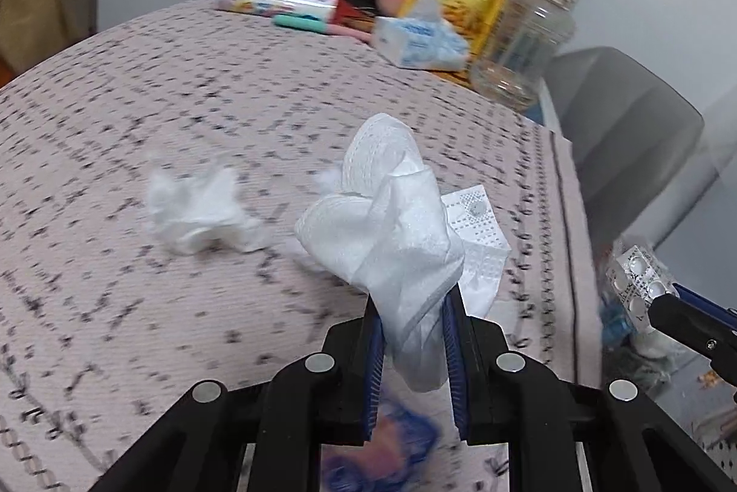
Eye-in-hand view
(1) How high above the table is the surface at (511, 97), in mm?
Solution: 18 mm.
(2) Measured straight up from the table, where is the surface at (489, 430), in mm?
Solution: 136 mm.
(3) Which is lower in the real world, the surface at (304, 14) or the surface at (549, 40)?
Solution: The surface at (304, 14).
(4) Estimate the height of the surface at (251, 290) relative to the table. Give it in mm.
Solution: 0 mm.
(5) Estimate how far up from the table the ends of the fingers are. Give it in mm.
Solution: 92 mm.
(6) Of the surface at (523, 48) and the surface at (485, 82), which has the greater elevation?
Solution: The surface at (523, 48).
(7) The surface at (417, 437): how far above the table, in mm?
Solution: 15 mm.
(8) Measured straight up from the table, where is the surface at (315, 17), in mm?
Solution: 19 mm.
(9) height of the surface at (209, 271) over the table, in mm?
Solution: 0 mm.
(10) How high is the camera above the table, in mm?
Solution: 198 mm.
